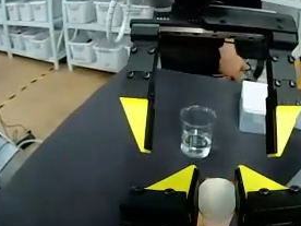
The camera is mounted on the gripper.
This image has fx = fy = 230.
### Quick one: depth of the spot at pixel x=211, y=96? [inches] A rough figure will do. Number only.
24

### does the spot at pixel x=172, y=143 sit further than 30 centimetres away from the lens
Yes

